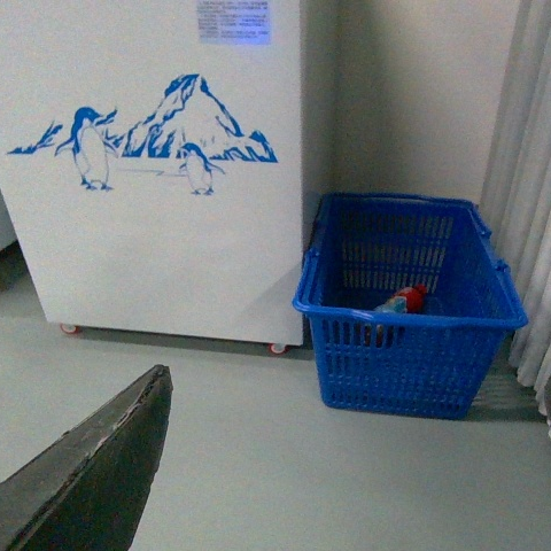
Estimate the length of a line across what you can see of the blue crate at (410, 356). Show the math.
True size ≈ 33.8 cm
Opposite edges: (296, 294), (525, 316)
Size in the image = √((525 − 296)² + (316 − 294)²) = 230 px
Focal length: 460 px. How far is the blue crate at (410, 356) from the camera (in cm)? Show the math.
Distance from the camera = focal length × true size ÷ size in the image = 460 × 33.8 ÷ 230 = 67.6 cm
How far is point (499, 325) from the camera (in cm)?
65.5
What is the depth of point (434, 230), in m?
1.032
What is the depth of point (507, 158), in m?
0.947
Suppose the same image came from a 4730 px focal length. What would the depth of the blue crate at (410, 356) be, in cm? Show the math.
Distance from the camera = focal length × true size ÷ size in the image = 4730 × 33.8 ÷ 230 = 695.1 cm
